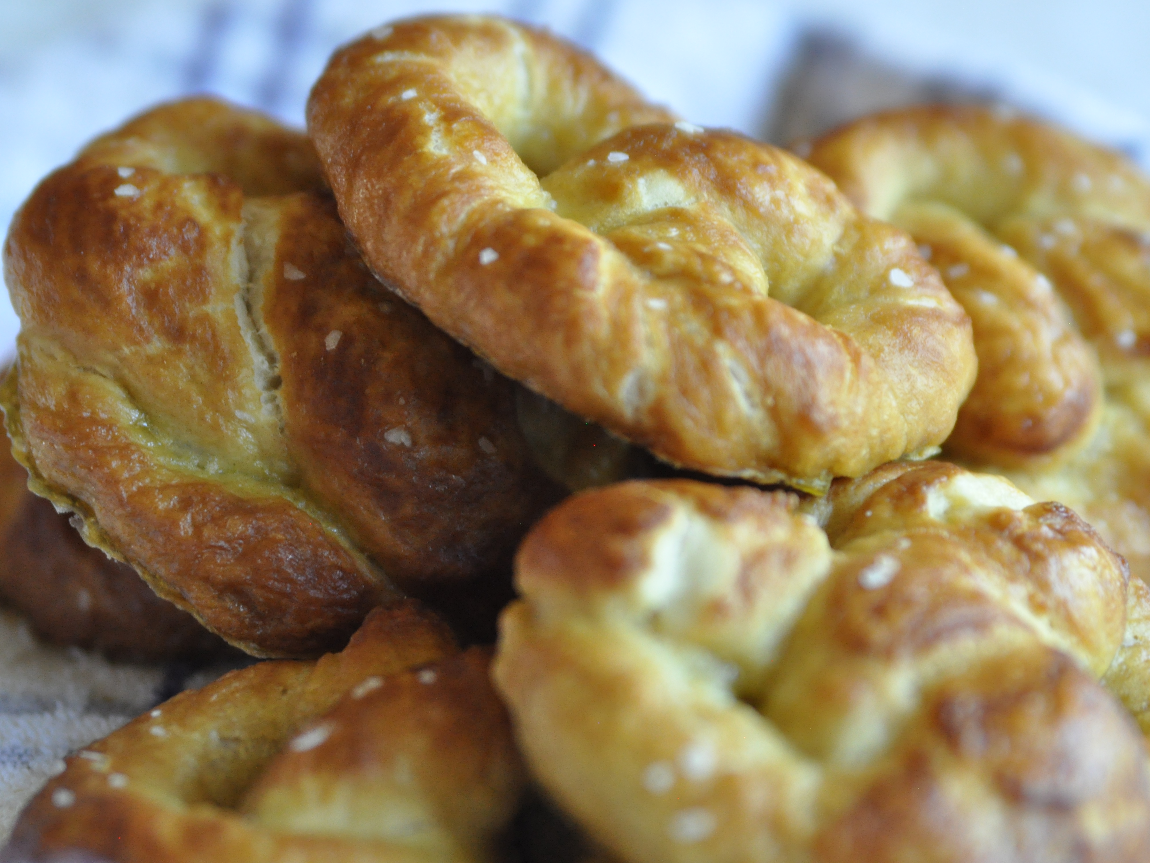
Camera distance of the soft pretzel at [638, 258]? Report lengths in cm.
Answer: 24.4 cm.
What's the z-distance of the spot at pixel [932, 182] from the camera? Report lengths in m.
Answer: 0.348 m.
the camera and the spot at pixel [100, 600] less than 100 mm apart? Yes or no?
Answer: No.
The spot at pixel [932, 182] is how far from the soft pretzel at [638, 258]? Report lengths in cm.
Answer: 11.9 cm.
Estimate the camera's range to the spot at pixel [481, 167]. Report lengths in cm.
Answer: 25.2 cm.
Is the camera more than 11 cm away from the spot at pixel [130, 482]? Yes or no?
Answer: Yes.
